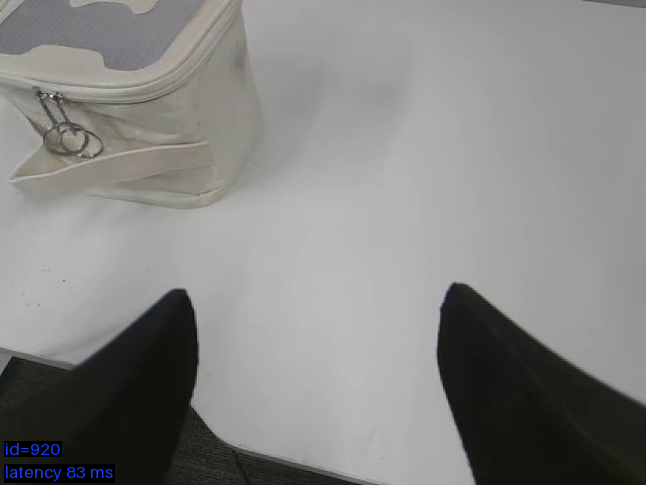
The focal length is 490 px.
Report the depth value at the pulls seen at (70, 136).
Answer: 35.4 cm
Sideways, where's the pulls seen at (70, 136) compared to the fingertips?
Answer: 17.3 cm left
